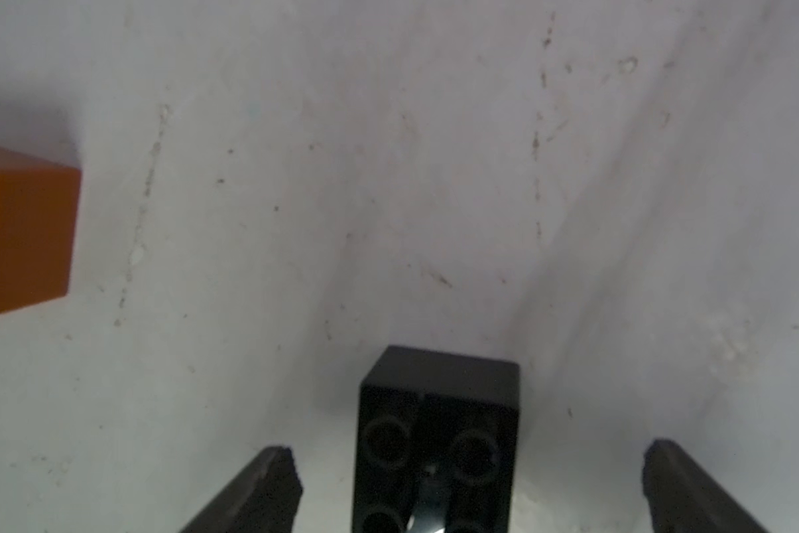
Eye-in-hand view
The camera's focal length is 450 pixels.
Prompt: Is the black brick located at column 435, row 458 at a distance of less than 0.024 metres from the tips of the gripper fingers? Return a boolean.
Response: true

